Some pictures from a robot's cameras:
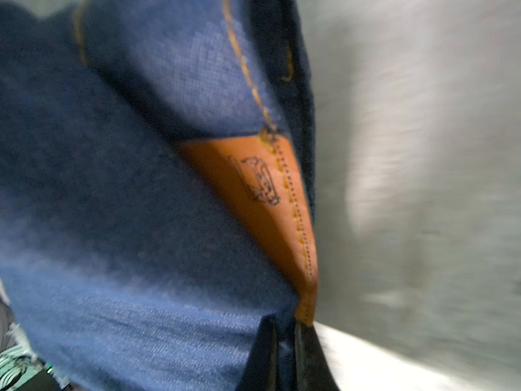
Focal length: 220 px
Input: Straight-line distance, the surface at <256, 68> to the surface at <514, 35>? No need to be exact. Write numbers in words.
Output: Six centimetres
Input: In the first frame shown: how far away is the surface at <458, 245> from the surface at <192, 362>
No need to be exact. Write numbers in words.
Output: Fourteen centimetres
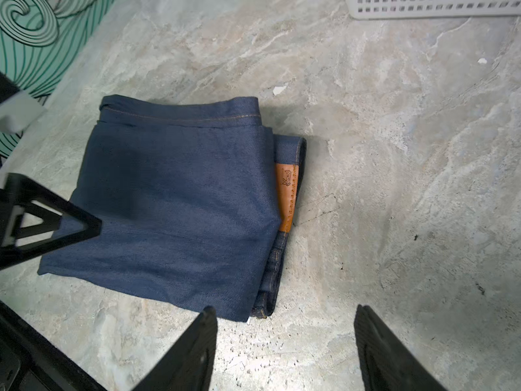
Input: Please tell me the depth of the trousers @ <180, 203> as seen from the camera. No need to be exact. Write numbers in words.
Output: Twenty-eight centimetres
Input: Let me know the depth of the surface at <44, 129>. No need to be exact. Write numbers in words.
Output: Forty-seven centimetres
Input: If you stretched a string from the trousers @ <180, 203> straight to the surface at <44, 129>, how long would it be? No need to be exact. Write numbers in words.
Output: Thirty-nine centimetres
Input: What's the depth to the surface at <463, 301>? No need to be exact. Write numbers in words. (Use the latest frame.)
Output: Seventeen centimetres
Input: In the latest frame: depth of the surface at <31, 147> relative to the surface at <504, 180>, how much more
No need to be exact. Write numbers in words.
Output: Twenty-seven centimetres
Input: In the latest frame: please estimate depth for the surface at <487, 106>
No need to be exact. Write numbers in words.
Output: Twenty-one centimetres
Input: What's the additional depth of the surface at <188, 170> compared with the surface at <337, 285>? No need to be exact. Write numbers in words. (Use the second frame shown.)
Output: Seven centimetres
